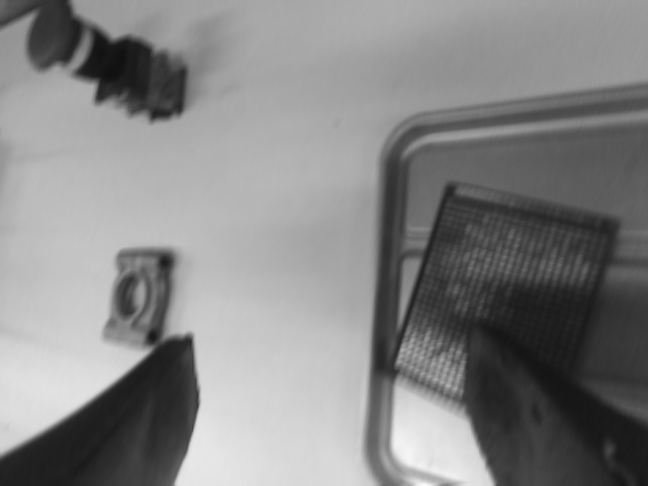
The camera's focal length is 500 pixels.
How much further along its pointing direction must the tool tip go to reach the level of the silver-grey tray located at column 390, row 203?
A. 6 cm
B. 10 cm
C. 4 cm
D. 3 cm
B
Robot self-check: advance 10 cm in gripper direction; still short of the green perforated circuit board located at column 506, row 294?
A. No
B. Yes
A
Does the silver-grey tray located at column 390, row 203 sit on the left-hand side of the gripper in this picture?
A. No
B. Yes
A
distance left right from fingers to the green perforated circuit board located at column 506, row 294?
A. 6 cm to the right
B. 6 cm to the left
A
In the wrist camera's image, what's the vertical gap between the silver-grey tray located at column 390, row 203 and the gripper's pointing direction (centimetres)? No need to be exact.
1 cm up.
